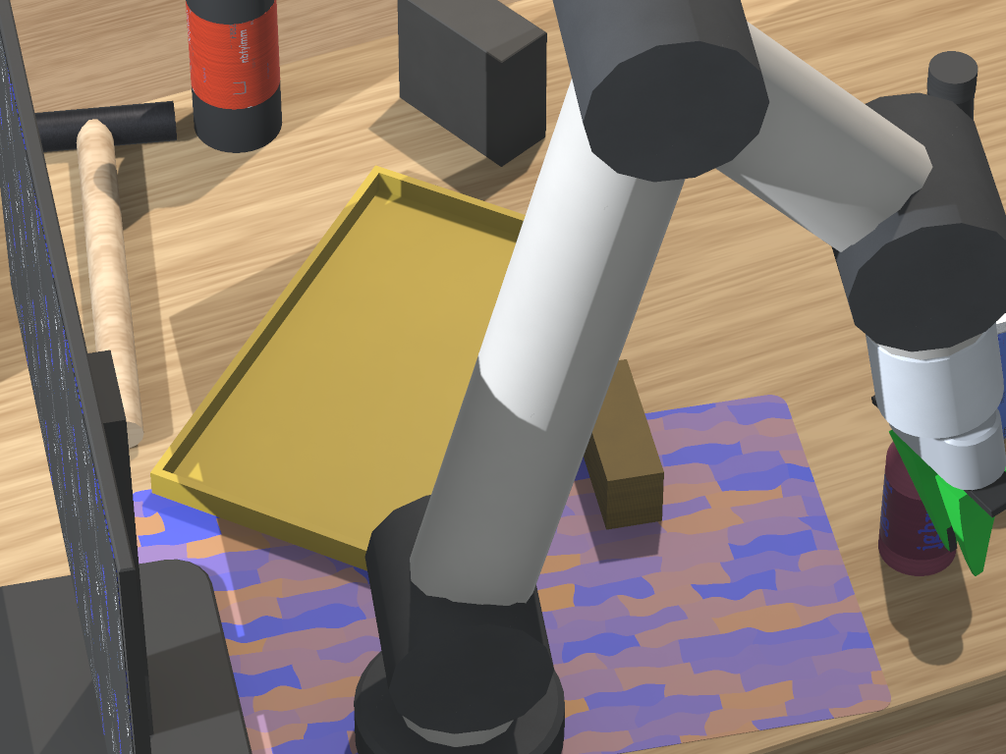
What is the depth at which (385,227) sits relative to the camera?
2.914 m

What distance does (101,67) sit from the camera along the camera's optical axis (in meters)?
4.154

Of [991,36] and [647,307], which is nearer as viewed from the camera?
[647,307]

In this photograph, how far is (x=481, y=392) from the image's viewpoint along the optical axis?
2390 mm

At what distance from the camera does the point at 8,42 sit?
7.815ft

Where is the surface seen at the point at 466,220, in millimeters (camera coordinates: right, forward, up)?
(-24, 2918, 104)

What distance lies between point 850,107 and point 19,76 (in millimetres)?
447

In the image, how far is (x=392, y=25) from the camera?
419.7 cm

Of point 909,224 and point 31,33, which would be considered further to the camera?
point 31,33

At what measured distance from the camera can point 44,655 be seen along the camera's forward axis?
2645mm

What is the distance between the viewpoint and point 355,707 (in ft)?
8.492

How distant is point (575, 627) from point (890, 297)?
16.84 inches

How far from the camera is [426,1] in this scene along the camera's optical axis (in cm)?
293.3

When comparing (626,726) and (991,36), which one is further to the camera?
(991,36)

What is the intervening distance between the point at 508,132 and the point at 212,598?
1.437ft

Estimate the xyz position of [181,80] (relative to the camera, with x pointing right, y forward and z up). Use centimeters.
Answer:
(-30.3, 414.1, 27.9)

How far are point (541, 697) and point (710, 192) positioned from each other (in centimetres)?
53.6
